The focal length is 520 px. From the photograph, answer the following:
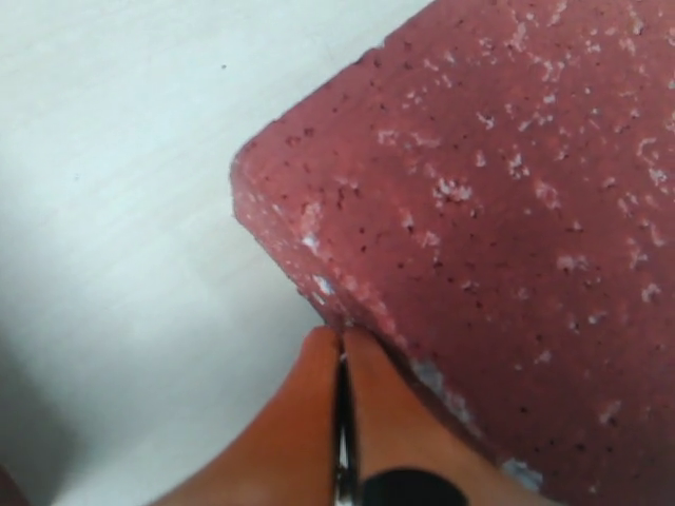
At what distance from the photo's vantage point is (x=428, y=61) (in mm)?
115

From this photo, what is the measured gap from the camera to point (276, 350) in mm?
149

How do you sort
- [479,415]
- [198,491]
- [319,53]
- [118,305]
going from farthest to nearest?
[319,53]
[118,305]
[479,415]
[198,491]

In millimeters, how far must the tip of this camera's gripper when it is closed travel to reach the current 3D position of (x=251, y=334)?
39

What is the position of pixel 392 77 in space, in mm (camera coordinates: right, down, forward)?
(12, -33, 113)

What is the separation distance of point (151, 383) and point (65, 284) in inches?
1.37

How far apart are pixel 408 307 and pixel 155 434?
81mm

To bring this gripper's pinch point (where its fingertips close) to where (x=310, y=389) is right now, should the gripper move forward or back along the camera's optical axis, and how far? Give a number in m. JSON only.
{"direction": "back", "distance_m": 0.032}

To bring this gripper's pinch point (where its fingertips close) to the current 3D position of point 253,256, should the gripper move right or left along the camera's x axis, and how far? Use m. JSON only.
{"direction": "left", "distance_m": 0.026}

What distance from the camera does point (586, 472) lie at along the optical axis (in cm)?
10.2

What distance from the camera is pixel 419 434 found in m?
0.07

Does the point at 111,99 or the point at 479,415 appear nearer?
the point at 479,415

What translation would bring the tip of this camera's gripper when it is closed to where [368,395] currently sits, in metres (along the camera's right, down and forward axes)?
(0.004, -0.005, -0.034)

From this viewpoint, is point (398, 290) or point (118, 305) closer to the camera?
point (398, 290)

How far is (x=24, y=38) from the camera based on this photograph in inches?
5.76

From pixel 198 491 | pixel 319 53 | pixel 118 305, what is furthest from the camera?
pixel 319 53

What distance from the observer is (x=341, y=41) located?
172mm

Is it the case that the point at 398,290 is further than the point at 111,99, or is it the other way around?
the point at 111,99

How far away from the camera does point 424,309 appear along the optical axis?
0.10 meters

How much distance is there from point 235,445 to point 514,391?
5.8 centimetres

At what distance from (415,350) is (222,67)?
10.5 cm

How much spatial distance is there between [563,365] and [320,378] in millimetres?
51

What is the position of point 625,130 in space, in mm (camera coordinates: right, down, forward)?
(66, -23, 119)

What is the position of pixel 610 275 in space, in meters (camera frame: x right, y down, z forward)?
(0.058, 0.010, 0.111)

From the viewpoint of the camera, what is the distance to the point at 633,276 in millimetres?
112

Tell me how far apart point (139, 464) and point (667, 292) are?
0.13m

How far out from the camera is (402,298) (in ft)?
0.34
